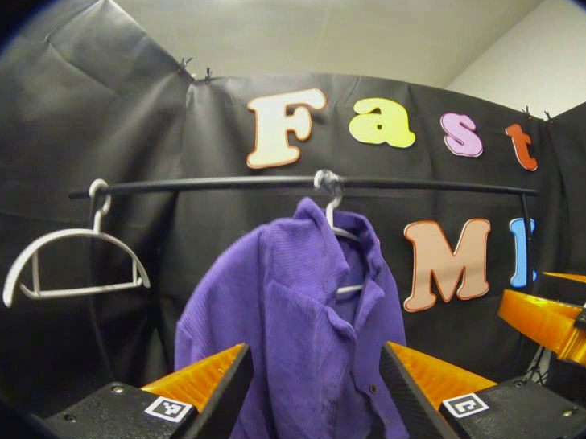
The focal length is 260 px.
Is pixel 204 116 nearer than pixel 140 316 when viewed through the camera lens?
No

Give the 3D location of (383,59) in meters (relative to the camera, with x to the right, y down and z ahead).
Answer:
(0.673, -1.442, 1.565)

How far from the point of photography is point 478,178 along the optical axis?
70.8cm

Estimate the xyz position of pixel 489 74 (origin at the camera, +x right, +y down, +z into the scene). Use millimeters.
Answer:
(1405, -1254, 1171)

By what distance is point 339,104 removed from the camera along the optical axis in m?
0.799

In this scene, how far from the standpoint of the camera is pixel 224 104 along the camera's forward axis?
833 millimetres

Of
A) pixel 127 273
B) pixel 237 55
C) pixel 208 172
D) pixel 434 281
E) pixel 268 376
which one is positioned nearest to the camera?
pixel 268 376

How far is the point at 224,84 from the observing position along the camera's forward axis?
2.857ft

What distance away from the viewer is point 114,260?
18.78 inches

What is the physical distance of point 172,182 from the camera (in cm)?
32.6

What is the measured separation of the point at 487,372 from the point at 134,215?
1212mm

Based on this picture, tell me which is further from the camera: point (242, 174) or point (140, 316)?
point (242, 174)

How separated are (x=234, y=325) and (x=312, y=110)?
785mm

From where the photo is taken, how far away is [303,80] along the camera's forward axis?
85.2cm

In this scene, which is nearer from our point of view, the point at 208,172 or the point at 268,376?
the point at 268,376

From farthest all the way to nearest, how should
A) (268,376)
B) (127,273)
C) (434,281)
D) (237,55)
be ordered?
(237,55)
(434,281)
(127,273)
(268,376)

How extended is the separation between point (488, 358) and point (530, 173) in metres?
0.851

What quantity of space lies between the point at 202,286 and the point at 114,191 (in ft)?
0.822

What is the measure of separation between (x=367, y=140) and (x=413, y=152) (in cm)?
15.5

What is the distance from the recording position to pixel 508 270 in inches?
24.51

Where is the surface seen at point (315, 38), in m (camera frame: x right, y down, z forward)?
(0.126, -1.482, 1.404)

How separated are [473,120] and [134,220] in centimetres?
121.3

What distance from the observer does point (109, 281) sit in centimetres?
45.8
